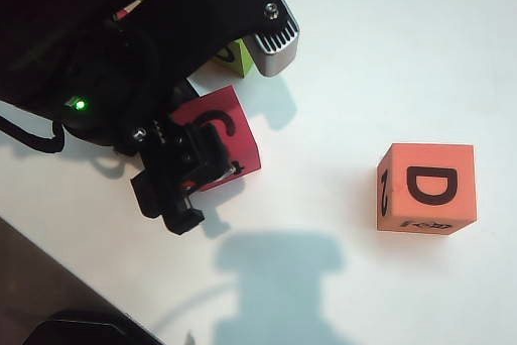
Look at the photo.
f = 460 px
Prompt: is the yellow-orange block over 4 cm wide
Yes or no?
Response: yes

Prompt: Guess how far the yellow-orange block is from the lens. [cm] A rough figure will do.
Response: ~29 cm

